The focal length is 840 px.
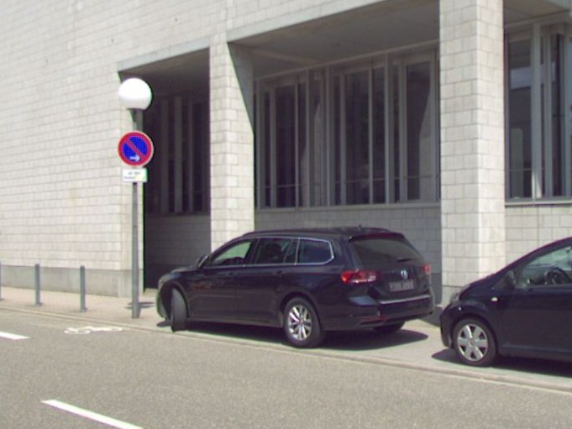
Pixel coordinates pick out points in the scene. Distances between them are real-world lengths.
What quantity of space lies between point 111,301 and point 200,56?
18.0ft

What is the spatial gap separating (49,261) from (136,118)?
14.5ft

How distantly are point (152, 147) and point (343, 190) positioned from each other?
464cm

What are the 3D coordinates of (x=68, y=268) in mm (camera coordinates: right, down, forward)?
(-5043, 1225, 19718)

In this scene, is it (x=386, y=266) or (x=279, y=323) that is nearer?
(x=386, y=266)

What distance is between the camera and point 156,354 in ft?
35.0

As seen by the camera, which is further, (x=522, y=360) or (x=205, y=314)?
(x=205, y=314)

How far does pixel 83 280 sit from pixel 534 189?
10.5 m

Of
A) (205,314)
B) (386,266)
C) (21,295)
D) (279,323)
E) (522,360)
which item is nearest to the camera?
(522,360)

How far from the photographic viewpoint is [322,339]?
10.4 metres

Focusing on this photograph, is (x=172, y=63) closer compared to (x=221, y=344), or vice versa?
(x=221, y=344)

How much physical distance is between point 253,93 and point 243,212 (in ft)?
7.24

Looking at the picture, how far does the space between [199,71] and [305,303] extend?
27.8ft

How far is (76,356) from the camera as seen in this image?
34.4 ft

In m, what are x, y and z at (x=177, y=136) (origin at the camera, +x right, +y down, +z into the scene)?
(-3.34, -2.34, 26.10)

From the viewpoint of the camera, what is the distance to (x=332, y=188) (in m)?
17.1

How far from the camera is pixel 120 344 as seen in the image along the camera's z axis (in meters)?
11.8

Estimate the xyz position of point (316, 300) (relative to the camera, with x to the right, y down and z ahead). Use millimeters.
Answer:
(380, 1021, 10263)

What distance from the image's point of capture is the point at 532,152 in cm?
1352

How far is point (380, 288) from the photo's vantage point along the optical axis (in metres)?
10.2

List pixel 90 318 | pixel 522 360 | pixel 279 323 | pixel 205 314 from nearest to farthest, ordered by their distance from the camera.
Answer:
pixel 522 360 < pixel 279 323 < pixel 205 314 < pixel 90 318

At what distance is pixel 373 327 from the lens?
10020 mm

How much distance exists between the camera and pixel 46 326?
14112 mm
